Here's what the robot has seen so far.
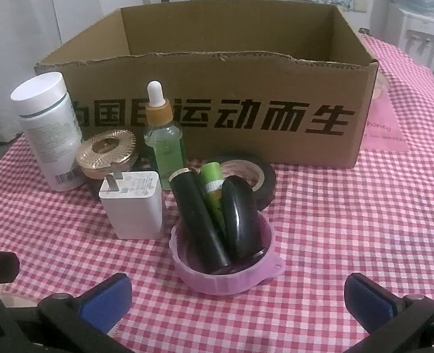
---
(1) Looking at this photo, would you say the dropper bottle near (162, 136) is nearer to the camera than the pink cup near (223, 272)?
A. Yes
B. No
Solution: B
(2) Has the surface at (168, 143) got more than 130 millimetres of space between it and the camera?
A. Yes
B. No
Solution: A
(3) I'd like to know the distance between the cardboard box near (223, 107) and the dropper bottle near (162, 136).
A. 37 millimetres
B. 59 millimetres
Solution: B
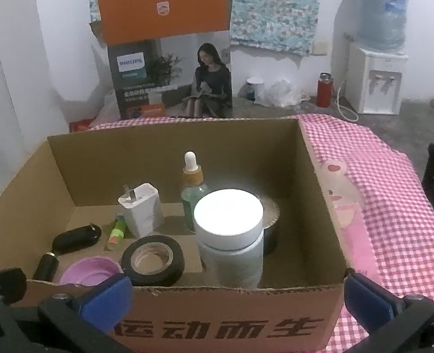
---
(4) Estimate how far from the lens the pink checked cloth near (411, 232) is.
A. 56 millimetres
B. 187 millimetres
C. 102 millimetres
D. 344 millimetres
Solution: D
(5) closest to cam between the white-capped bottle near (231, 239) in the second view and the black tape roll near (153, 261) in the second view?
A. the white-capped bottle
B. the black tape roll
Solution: A
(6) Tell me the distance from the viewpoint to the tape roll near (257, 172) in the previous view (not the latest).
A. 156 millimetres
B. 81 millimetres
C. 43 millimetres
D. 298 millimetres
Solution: D
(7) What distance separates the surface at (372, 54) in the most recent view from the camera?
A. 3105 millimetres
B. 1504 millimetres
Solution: B
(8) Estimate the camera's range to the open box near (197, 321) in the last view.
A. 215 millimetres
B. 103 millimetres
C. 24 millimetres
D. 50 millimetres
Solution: A
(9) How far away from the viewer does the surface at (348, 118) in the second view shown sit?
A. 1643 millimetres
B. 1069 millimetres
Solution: A
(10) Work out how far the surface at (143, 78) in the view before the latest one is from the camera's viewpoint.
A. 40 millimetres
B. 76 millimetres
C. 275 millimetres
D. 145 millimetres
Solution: C
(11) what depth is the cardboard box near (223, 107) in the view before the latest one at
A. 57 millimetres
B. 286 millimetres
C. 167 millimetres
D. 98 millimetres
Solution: B
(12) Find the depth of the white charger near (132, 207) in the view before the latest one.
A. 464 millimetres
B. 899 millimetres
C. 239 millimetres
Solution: C
